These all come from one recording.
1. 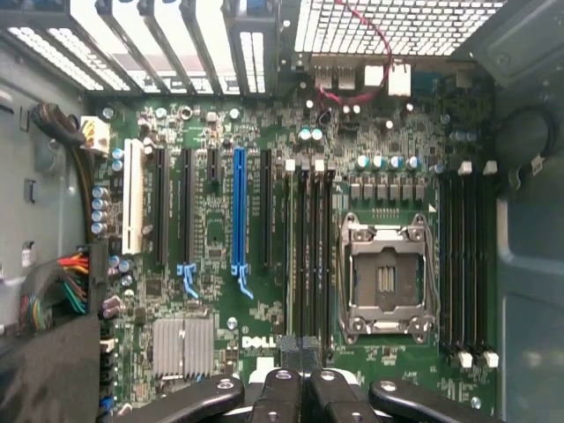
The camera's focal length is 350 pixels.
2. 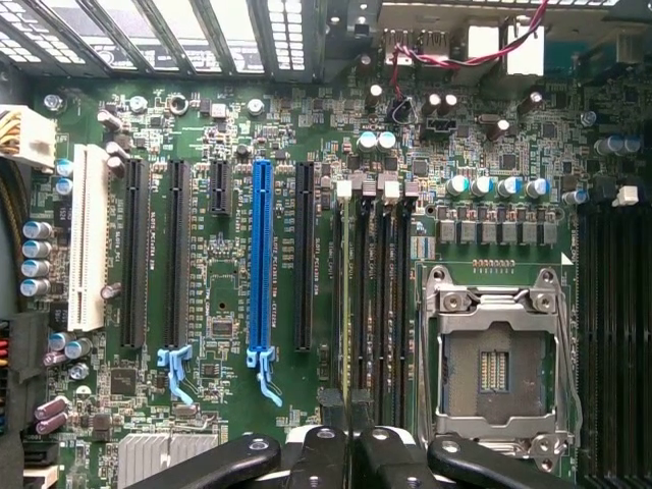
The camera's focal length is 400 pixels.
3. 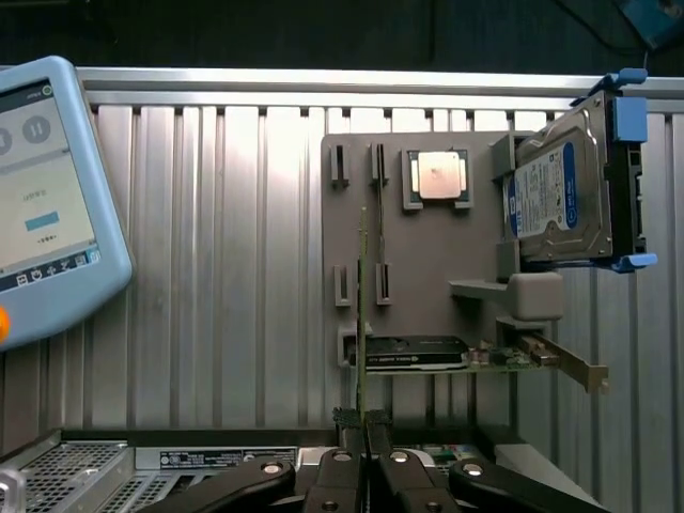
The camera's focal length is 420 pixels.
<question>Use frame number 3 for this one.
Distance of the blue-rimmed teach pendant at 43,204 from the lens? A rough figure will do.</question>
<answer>35 centimetres</answer>
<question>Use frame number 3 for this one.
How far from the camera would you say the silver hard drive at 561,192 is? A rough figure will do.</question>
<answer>29 centimetres</answer>
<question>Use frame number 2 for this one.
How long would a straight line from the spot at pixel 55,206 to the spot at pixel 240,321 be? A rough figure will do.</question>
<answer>11 centimetres</answer>
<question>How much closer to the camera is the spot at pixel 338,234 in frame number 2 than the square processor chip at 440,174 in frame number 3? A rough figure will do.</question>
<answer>18 centimetres</answer>
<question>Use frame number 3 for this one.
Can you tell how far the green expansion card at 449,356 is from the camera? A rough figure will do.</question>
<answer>31 centimetres</answer>
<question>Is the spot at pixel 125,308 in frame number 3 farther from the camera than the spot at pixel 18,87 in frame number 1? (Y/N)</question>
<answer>Y</answer>
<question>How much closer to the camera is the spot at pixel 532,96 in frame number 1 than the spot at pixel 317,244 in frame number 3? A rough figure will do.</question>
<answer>16 centimetres</answer>
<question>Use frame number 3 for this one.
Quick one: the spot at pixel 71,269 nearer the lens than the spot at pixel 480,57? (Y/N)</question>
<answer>Y</answer>
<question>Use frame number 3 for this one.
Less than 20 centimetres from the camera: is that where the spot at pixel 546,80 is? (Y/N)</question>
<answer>N</answer>
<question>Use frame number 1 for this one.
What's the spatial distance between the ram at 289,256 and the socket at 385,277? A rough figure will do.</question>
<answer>8 centimetres</answer>
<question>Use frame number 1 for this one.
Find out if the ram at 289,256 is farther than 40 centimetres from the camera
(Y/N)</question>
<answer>N</answer>
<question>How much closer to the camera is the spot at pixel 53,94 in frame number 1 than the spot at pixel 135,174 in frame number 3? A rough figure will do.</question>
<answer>16 centimetres</answer>
